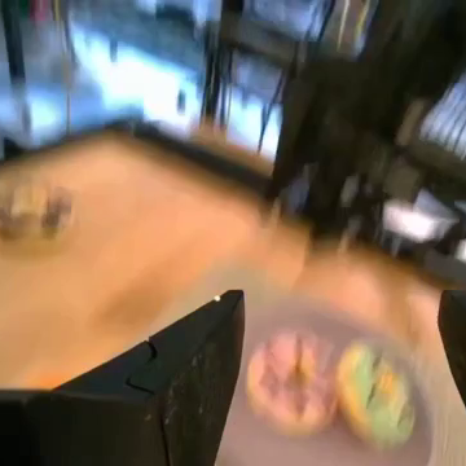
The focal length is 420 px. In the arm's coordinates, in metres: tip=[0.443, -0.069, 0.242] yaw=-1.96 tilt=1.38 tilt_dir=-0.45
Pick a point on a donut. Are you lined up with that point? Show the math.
Donut: at (290, 379)
Going straight down, the gripper lands: below the picture
Gap right in the picture: about 0.057 m
Gap up in the picture: about 0.159 m
Picture right, in the arm's axes = (cos(yaw), sin(yaw)) = (cos(-1.96), sin(-1.96)) = (-0.379, -0.925)
Picture up, in the arm's axes = (-sin(yaw), cos(yaw)) = (0.925, -0.379)
Move = gap right * picture right + gap up * picture up = 0.057 * (-0.379, -0.925) + 0.159 * (0.925, -0.379) = (0.125, -0.113) m
Goal = tip + move = (0.443, -0.069) + (0.125, -0.113) = (0.568, -0.182) m
Length of the move = sqrt(0.125^2 + (-0.113)^2) = 0.169 m
Lined up (within 0.02 m)? 0.169 >= 0.02, so no
